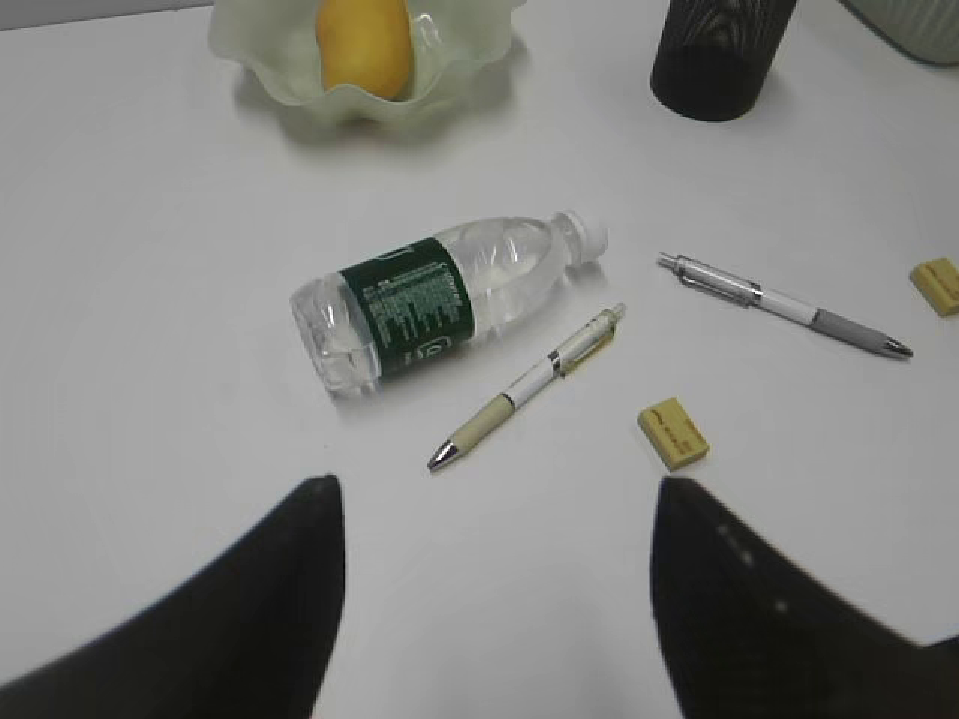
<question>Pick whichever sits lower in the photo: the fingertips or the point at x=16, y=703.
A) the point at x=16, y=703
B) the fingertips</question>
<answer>A</answer>
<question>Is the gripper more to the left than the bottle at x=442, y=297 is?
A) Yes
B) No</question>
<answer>B</answer>
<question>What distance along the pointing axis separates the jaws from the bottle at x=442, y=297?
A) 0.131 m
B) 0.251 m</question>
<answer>B</answer>
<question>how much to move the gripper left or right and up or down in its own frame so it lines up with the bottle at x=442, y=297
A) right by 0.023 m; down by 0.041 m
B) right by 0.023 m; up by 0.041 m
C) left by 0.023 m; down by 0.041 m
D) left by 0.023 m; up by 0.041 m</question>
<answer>C</answer>
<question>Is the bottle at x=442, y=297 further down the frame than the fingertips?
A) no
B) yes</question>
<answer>A</answer>
